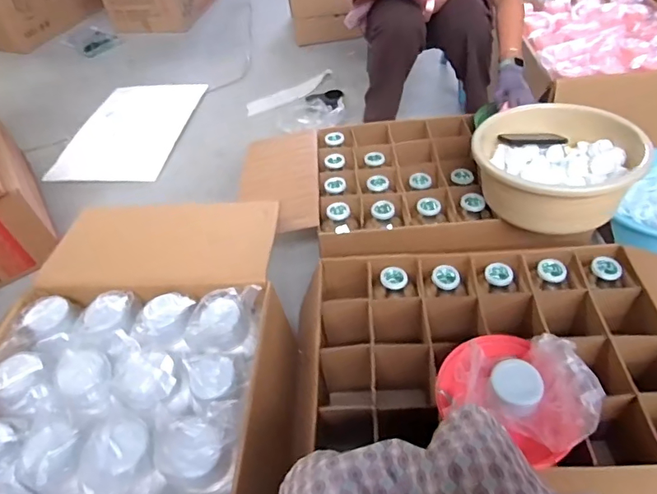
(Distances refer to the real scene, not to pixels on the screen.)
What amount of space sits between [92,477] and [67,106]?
6.647 ft

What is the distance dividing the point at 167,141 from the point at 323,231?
117.2cm

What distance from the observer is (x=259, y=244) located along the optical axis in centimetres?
108.8

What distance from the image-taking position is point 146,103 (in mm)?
2090

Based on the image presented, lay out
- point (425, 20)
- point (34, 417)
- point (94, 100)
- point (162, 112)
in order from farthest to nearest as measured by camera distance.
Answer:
point (94, 100), point (162, 112), point (425, 20), point (34, 417)

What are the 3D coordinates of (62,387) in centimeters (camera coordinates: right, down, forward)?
(-49.1, 25.9, 89.9)

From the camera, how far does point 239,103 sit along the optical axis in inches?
78.26

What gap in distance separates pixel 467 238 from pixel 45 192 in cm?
146.4

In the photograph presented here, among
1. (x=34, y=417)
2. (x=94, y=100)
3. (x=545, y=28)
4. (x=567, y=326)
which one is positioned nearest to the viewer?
(x=34, y=417)

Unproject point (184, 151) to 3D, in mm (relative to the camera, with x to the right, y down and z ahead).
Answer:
(-556, -370, 1830)

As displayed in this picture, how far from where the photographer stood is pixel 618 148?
1043mm

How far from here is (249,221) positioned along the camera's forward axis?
1.142 metres

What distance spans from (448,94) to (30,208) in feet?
4.894

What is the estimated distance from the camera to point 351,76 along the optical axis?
2076 mm

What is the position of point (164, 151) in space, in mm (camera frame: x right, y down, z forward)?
(-704, -414, 2031)

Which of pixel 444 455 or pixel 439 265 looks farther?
pixel 439 265

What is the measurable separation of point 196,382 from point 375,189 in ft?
2.205

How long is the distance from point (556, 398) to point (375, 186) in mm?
689

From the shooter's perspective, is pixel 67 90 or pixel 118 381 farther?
pixel 67 90

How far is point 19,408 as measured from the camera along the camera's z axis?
2.951 feet

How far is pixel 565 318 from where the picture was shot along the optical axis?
0.999 m

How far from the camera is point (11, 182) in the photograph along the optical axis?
4.264ft

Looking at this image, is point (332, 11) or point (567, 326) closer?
point (567, 326)
